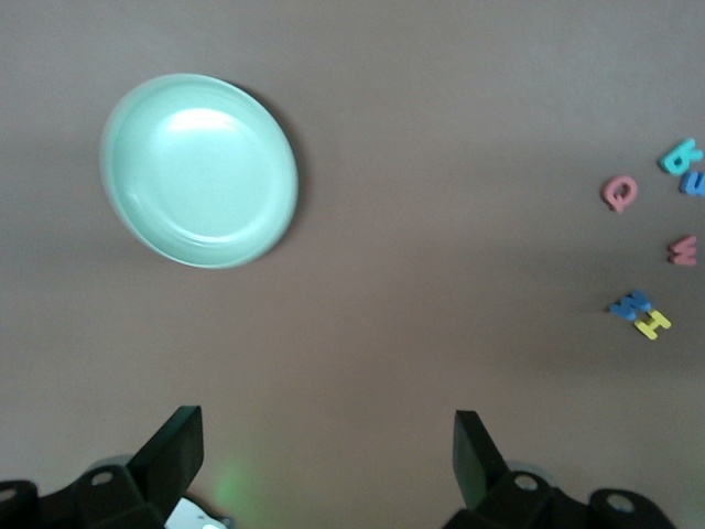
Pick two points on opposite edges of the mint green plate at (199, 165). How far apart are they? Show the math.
Real size ≈ 20.1 cm
Edge pixels: (199, 75), (199, 266)
Size in pixels = 266 - 75 = 191 px
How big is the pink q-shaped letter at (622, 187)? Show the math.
Real size ≈ 3.8 cm
Edge pixels: (606, 204), (632, 179)
Size in pixels = sqrt((632 - 606)^2 + (204 - 179)^2) = 36 px
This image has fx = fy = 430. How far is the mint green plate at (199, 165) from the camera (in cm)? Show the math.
Distance = focal length * real size / size in pixels = 430 * 20.1 / 191 = 45.3 cm
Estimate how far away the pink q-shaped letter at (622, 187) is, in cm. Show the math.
Distance = focal length * real size / size in pixels = 430 * 3.8 / 36 = 45.4 cm
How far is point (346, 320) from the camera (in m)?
0.531
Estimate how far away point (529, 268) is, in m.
0.505
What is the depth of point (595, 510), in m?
0.095
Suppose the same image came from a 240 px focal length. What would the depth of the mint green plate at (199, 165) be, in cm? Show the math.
Distance = focal length * real size / size in pixels = 240 * 20.1 / 191 = 25.3 cm
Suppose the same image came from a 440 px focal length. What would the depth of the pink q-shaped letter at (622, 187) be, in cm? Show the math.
Distance = focal length * real size / size in pixels = 440 * 3.8 / 36 = 46.4 cm
